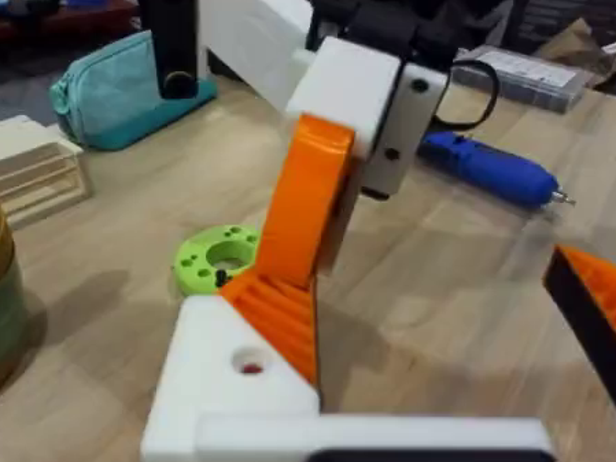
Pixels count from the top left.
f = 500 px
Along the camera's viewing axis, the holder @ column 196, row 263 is 40.3 centimeters out.
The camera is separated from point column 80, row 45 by 145.6 centimeters.
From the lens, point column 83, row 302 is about 39.1 centimeters away.
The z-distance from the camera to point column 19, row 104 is 134.2 centimeters.
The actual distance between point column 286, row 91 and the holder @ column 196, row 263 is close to 18.9 centimeters.
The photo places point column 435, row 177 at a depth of 57.9 centimeters.
